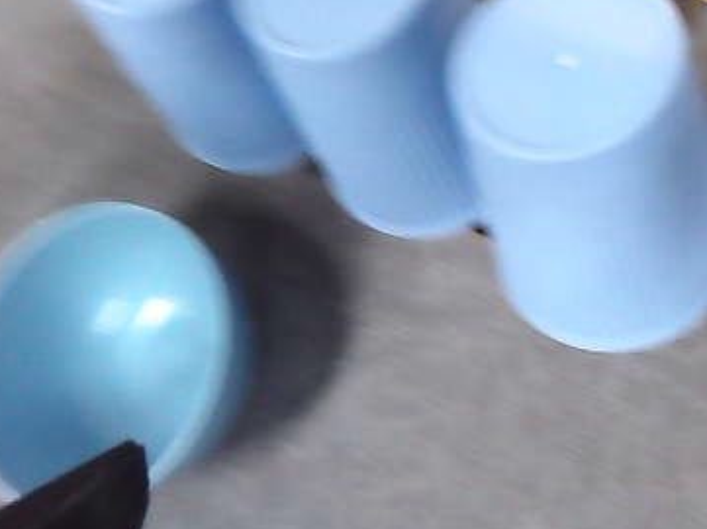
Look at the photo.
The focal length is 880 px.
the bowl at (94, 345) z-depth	40.5 centimetres
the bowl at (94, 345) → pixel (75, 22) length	18.1 centimetres
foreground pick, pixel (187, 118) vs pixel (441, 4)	pixel (441, 4)
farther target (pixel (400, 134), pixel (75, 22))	pixel (75, 22)
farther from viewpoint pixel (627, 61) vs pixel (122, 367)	pixel (122, 367)
